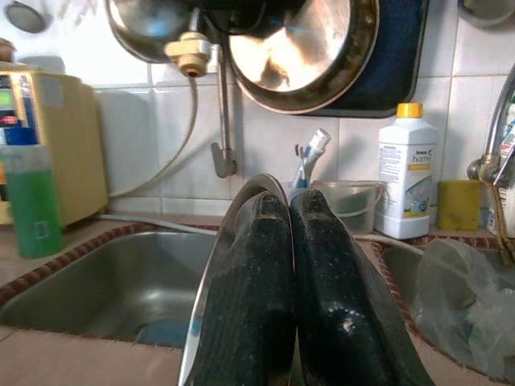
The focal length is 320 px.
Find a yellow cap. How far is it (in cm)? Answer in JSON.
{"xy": [406, 110], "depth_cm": 52.4}
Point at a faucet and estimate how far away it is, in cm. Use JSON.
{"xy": [487, 169], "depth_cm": 54.8}
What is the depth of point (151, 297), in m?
0.632
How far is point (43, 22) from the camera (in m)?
0.679
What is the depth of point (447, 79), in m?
0.569
